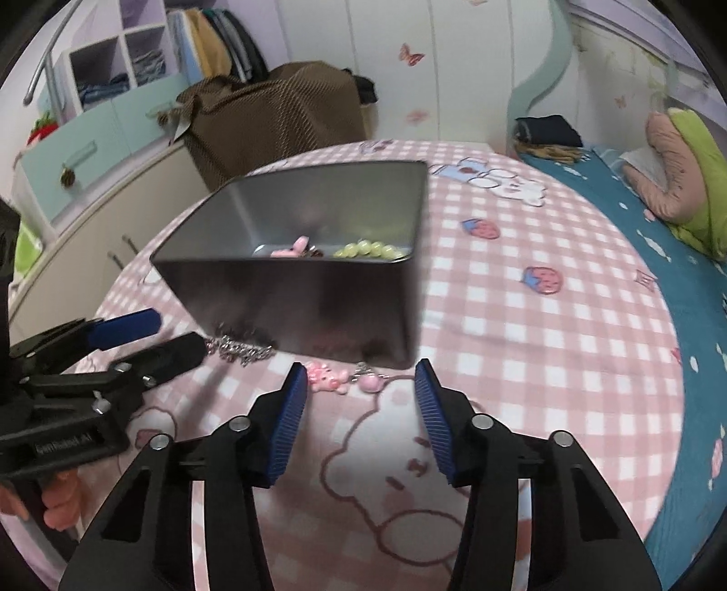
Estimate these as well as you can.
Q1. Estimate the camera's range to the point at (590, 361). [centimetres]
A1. 11.4 cm

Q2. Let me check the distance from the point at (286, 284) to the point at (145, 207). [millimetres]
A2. 881 mm

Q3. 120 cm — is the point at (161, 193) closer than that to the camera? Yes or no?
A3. yes

